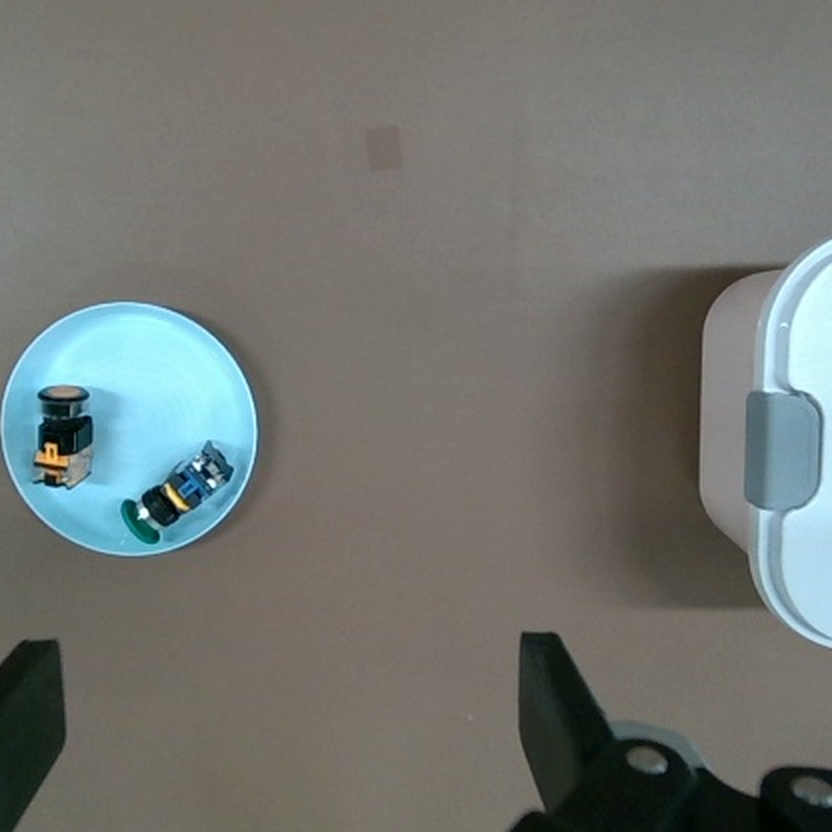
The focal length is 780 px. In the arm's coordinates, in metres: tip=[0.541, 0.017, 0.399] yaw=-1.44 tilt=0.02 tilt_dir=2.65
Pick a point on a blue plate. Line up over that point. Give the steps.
Blue plate: at (163, 381)
Going straight down, the gripper lands at: (337, 387)
Offset right in the picture ≈ -0.127 m
Offset up in the picture ≈ 0.007 m
Picture right, in the arm's axes = (cos(yaw), sin(yaw)) = (cos(-1.44), sin(-1.44)) = (0.130, -0.991)
Picture up, in the arm's axes = (-sin(yaw), cos(yaw)) = (0.991, 0.130)
Move = offset right × picture right + offset up × picture up = -0.127 × (0.130, -0.991) + 0.007 × (0.991, 0.130) = (-0.010, 0.127) m
Target = tip + move = (0.541, 0.017) + (-0.010, 0.127) = (0.531, 0.144) m
Distance to move = √((-0.010)² + 0.127²) = 0.127 m
Lined up before moving (within 0.02 m)? 0.127 ≥ 0.02, so no
